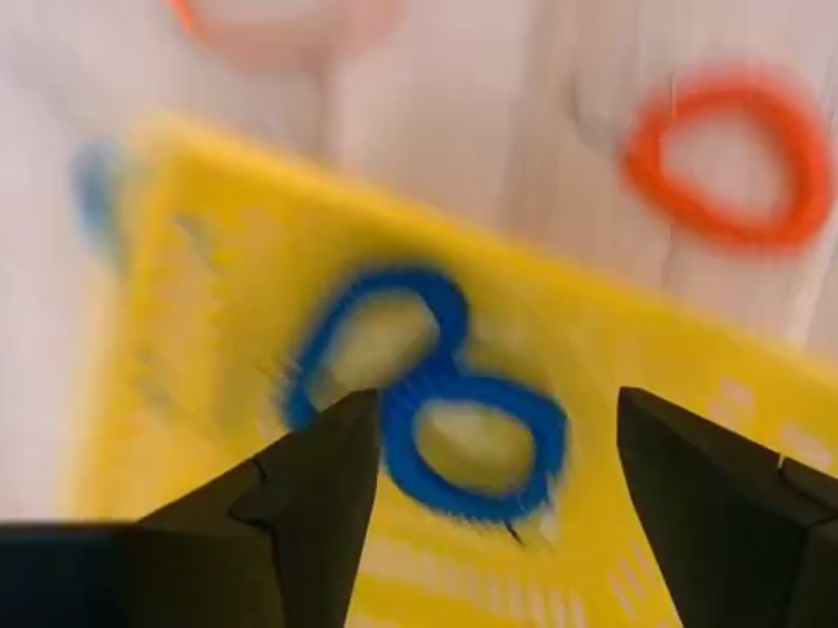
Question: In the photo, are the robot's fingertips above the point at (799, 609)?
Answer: Yes.

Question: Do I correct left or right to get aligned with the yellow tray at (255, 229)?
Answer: Left.

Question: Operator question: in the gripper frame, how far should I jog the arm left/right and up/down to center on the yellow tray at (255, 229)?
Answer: 6.2 centimetres left and 2.7 centimetres up.

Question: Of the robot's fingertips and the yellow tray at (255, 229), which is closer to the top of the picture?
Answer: The yellow tray at (255, 229).

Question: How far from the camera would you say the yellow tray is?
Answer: 14.9 centimetres.

